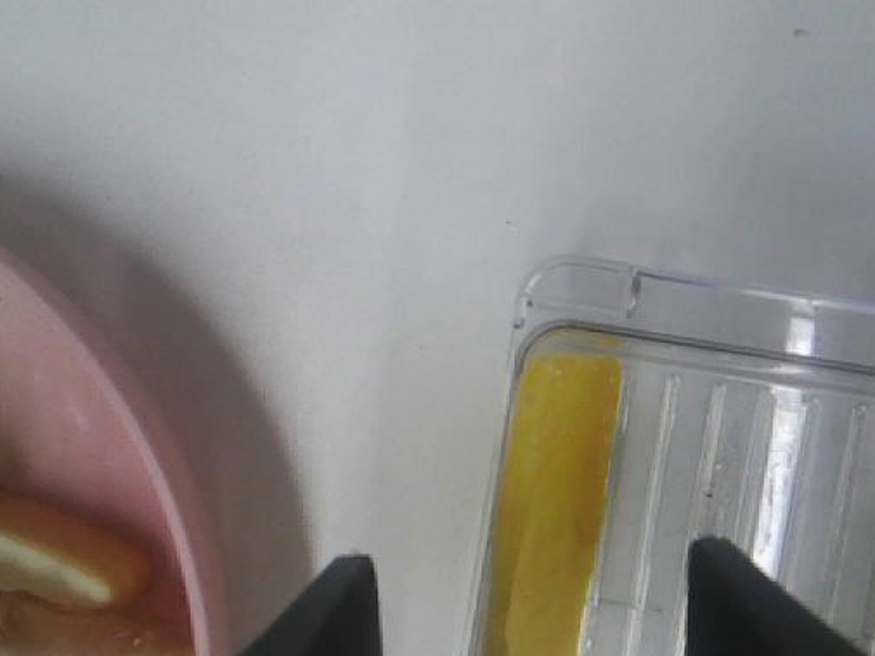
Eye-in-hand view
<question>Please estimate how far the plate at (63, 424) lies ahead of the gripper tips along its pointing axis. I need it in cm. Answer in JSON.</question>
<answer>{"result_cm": 7.6}</answer>
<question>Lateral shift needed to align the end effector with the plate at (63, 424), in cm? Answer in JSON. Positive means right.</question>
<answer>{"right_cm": -9.8}</answer>
